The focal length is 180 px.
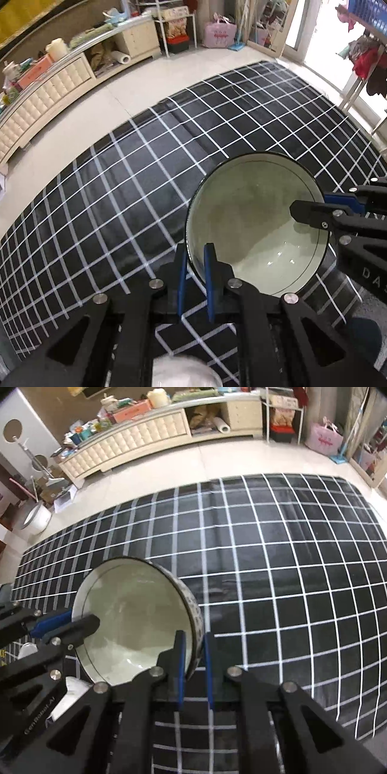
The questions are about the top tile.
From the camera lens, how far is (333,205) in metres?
0.104

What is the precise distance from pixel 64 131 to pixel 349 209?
141.2 cm

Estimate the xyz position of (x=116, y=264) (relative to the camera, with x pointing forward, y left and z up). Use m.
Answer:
(0.246, 0.117, -0.107)

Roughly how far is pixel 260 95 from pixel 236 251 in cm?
36.5

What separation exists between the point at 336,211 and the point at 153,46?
1652 millimetres

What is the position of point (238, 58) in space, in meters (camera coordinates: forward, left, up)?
(1.162, -0.370, 1.106)

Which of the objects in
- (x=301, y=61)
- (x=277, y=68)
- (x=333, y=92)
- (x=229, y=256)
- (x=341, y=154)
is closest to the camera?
(x=229, y=256)

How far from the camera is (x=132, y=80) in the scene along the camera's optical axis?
3.642 ft

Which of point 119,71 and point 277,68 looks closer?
point 277,68

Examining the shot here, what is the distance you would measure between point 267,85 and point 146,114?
304 mm

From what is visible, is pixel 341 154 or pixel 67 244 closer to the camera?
pixel 67 244

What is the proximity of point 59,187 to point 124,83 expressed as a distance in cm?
116.6

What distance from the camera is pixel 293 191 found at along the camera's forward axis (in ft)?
0.461

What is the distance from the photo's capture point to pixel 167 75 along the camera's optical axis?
43.21 inches

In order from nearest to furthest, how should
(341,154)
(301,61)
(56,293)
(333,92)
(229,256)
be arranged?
(229,256) → (56,293) → (341,154) → (333,92) → (301,61)

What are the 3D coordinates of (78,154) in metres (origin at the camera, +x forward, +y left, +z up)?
(0.891, 0.664, 0.236)

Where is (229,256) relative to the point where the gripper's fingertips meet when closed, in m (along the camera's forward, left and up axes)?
(0.017, -0.031, -0.014)

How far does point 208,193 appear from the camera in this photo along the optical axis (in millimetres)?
134

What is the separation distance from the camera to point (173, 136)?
32.5 cm

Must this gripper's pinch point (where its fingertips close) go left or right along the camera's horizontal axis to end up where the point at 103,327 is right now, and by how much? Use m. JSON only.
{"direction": "left", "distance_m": 0.035}

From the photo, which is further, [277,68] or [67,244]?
[277,68]

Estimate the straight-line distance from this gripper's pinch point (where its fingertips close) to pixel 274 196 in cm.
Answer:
8.0

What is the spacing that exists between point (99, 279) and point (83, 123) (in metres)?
1.121

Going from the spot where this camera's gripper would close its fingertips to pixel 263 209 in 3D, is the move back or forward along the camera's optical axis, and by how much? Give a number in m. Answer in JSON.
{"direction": "forward", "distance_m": 0.020}

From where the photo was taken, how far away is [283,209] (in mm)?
148

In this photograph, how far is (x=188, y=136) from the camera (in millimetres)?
322

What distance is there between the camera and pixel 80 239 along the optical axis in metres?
0.264
